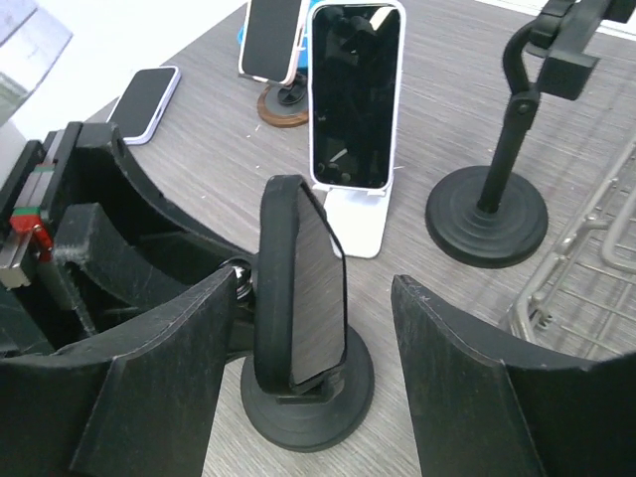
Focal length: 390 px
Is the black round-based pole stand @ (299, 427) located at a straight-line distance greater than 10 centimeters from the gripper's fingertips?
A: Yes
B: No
A
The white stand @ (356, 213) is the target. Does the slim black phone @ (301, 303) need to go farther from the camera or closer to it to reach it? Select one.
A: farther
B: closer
A
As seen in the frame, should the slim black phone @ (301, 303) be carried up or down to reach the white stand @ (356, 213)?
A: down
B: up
B
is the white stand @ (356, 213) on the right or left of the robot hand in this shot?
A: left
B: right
B
